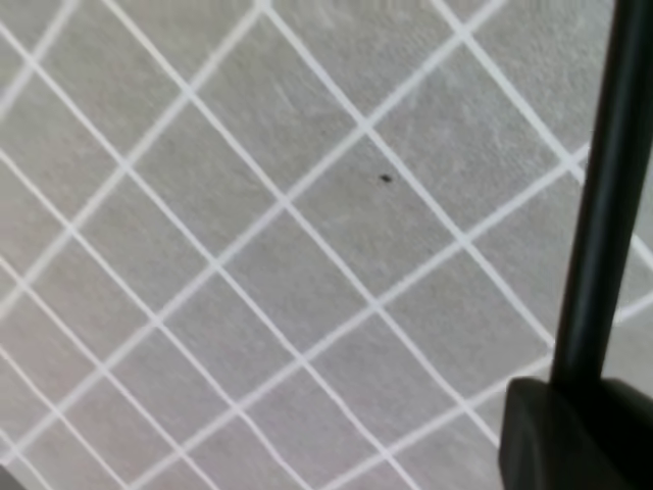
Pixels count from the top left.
The spot at (x=441, y=262) — depth?
8.1 in.

what is distance of the spot at (x=271, y=284) to the camera
9.0 in.

Verify: the spot at (x=602, y=265) has smaller depth from the camera than the spot at (x=297, y=304).
Yes.

Tell me the distance from the camera to the spot at (x=52, y=150).
9.3 in.

Give the depth of the spot at (x=544, y=209) relative to the camera.
7.5 in.

So is the spot at (x=510, y=120) further from the camera than 3.5 in, would you say?
Yes.

Taking depth into account, what's the distance between the spot at (x=602, y=265) and the spot at (x=510, y=120)?
4.0 in.

Kindly provide the distance between the spot at (x=52, y=150) and the spot at (x=544, y=209).
6.9 in.

